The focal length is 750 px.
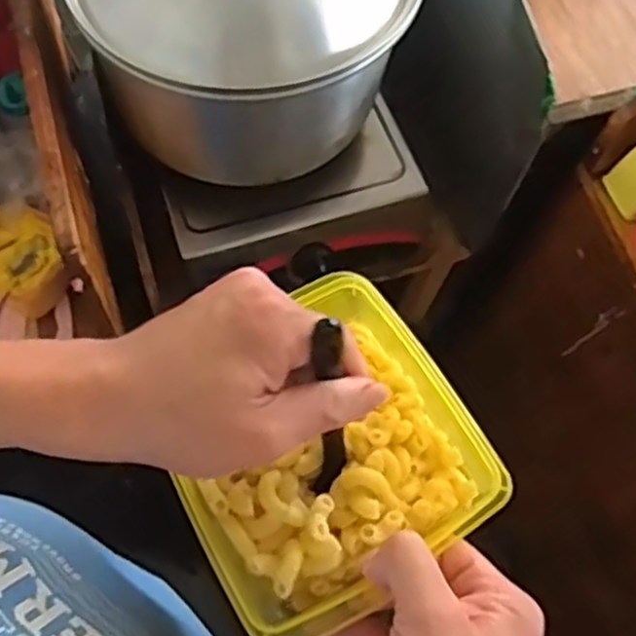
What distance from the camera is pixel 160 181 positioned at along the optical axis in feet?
2.455

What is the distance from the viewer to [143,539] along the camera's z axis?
617mm

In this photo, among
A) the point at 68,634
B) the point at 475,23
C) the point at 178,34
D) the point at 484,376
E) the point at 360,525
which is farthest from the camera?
the point at 484,376

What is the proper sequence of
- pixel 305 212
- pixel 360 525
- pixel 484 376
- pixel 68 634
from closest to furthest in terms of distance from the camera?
1. pixel 68 634
2. pixel 360 525
3. pixel 305 212
4. pixel 484 376

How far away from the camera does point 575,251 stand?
900 millimetres

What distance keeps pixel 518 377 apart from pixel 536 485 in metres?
0.158

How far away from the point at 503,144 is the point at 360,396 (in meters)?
0.480

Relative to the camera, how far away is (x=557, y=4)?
997mm

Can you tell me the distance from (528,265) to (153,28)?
63.6 cm

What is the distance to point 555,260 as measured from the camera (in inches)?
37.63

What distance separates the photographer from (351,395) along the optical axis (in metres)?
0.330

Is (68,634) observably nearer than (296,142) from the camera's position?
Yes

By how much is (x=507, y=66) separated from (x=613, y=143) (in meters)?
0.148

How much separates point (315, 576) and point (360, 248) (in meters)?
0.519

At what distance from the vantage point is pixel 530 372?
1.074 metres

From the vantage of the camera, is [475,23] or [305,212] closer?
[475,23]

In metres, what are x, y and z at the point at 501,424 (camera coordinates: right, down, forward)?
(0.266, 0.152, 1.149)

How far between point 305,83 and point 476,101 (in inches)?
8.89

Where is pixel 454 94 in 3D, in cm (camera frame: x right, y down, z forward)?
(13.4, -22.2, 73.6)

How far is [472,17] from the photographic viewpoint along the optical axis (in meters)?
0.681

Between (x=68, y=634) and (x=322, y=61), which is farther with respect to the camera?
(x=322, y=61)

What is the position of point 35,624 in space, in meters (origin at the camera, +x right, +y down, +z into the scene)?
(-0.119, 0.128, 0.317)

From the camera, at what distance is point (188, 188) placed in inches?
29.46
